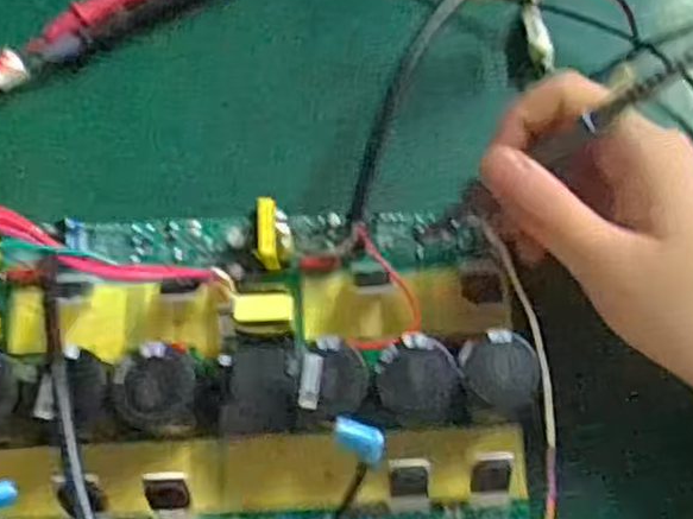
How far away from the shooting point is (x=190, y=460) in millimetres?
334

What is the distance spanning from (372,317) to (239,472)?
8.2 cm

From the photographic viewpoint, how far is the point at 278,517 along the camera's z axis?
0.33 meters

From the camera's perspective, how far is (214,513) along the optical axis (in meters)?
0.33

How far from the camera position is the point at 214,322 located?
13.61 inches

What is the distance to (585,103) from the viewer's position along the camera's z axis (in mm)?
280

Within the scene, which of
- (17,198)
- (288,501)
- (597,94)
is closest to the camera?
(597,94)

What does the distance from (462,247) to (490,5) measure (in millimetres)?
121

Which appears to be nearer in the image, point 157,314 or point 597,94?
point 597,94

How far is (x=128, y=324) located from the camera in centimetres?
34.9

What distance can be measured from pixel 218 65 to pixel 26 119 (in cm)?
8.9

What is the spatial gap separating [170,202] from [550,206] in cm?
18.1

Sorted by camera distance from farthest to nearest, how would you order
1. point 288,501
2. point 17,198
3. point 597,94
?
1. point 17,198
2. point 288,501
3. point 597,94

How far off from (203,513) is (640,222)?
19.9 cm

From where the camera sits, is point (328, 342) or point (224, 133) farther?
point (224, 133)

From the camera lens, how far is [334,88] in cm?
39.3

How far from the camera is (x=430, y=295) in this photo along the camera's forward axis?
0.35 m

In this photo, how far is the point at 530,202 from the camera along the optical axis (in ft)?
0.94

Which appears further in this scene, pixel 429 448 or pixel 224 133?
pixel 224 133

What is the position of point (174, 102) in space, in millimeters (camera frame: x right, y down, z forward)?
(-81, -74, 388)

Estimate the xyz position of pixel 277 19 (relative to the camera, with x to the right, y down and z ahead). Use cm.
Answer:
(-3.3, -11.7, 39.7)

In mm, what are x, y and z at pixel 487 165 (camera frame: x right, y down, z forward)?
(52, -34, 295)

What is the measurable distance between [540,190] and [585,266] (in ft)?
0.10
